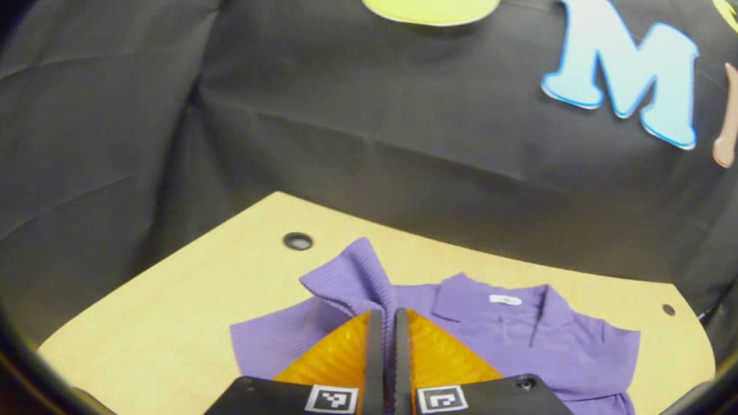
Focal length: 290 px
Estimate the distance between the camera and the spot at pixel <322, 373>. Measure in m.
0.082 m

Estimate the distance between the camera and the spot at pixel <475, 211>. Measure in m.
0.560 m

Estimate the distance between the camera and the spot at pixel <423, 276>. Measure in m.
0.472 m

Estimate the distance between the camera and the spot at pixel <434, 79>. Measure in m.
0.481 m

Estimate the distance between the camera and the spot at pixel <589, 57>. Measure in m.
0.339 m

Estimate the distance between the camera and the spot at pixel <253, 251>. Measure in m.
0.448 m

